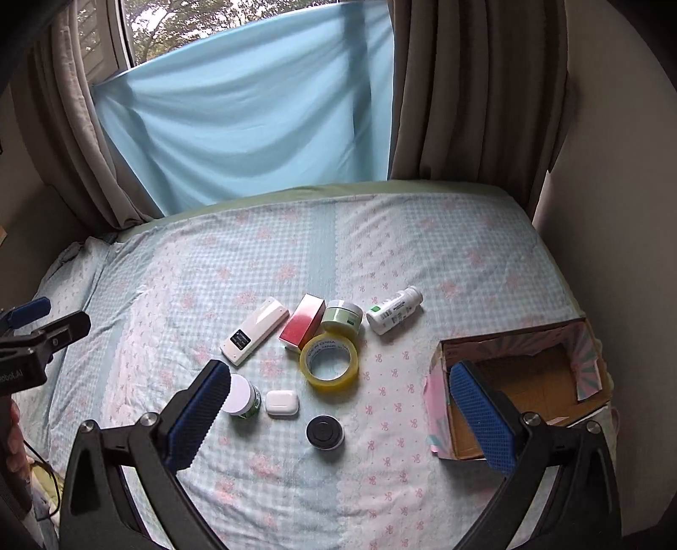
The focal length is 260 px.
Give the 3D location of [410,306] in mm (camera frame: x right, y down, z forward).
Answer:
(128, 31, 458)

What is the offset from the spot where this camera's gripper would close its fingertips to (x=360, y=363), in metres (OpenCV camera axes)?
(0.036, 0.094, 0.317)

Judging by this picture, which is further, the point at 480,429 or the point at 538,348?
the point at 538,348

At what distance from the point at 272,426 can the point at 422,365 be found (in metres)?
0.280

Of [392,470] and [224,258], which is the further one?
[224,258]

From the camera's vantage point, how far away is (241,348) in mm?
464

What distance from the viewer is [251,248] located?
64.2 cm

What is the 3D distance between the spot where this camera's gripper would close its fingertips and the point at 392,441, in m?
0.318

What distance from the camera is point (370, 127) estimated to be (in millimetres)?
827

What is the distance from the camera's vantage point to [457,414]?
0.358 m

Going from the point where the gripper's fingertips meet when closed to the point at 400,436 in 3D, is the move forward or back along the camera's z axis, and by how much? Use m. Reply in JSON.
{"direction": "forward", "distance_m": 0.231}

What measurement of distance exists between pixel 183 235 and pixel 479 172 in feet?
3.391

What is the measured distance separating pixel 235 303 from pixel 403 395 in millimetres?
397

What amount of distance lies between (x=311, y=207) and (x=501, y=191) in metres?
0.635

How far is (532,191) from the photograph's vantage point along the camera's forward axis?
678mm

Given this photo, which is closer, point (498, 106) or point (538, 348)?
point (538, 348)

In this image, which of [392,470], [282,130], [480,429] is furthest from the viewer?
[282,130]

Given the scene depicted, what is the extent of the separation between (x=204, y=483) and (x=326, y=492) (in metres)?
0.218

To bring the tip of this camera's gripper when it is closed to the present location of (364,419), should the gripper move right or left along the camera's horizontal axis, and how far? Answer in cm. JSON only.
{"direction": "right", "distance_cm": 3.9}

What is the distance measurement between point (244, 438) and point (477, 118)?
1012mm

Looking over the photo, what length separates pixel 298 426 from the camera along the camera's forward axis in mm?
387

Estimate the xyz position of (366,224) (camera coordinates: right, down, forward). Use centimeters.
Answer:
(6.8, -16.3, 64.5)

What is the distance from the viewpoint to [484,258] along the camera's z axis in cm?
54.0

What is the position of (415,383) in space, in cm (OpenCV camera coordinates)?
(13.0, 16.0, 41.0)

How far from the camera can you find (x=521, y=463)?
0.153 feet

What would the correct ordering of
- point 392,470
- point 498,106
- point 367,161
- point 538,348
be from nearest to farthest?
point 392,470, point 538,348, point 498,106, point 367,161

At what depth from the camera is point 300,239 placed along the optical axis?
640mm
